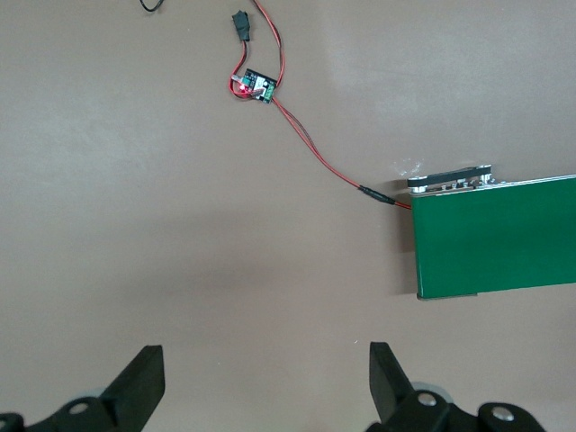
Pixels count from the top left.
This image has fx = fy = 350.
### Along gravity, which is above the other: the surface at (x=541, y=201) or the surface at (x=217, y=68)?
the surface at (x=541, y=201)

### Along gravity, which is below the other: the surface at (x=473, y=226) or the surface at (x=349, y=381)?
the surface at (x=349, y=381)

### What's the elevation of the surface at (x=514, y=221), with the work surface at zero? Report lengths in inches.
2.8 inches

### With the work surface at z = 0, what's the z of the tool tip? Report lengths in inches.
15.9 inches

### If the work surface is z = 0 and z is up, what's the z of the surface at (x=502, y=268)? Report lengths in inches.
2.9 inches

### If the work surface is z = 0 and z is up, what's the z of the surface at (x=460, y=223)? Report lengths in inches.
2.7 inches

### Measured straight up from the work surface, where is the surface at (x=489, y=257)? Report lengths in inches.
2.8 inches

